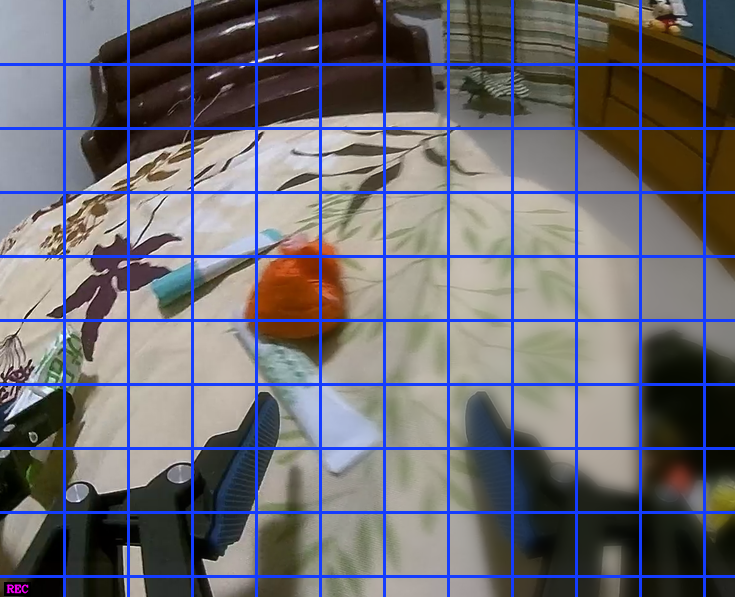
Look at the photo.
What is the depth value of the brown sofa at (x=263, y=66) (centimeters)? 181.9 centimeters or so.
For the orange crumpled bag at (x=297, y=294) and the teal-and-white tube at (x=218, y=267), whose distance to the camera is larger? The teal-and-white tube is the more distant one.
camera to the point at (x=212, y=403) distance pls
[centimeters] I'd say 15.6 centimeters.
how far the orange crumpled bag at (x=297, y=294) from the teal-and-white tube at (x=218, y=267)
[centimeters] Roughly 8.7 centimeters.
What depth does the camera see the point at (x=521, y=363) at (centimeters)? The camera is 14.3 centimeters from the point at (x=521, y=363).
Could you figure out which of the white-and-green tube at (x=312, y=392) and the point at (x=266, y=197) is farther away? The point at (x=266, y=197) sits farther back.
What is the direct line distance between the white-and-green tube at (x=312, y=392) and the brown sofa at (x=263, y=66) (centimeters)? roughly 224.3 centimeters
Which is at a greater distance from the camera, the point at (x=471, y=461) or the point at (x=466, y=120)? the point at (x=466, y=120)
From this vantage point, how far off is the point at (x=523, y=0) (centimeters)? Looks like 150.6 centimeters.
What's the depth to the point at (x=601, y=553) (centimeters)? The point at (x=601, y=553) sits about 4.6 centimeters away.
